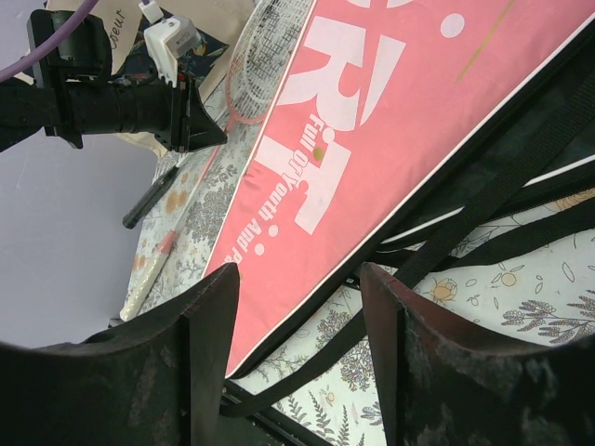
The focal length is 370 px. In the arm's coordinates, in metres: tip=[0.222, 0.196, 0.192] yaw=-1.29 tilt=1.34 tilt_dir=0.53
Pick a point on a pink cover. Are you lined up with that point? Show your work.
Pink cover: pixel (391, 81)
Where the gripper would land if it went straight down: (475, 312)
Offset right in the picture ≈ -0.004 m
Offset up in the picture ≈ 0.168 m
Picture right, in the arm's axes = (cos(yaw), sin(yaw)) = (cos(-1.29), sin(-1.29)) = (0.277, -0.961)
Picture up, in the arm's axes = (-sin(yaw), cos(yaw)) = (0.961, 0.277)
Move = offset right × picture right + offset up × picture up = -0.004 × (0.277, -0.961) + 0.168 × (0.961, 0.277) = (0.160, 0.050) m
Goal = tip + move = (0.222, 0.196) + (0.160, 0.050) = (0.382, 0.246) m
Distance to move = √(0.160² + 0.050²) = 0.168 m
Lined up (within 0.02 m)? 0.168 ≥ 0.02, so no
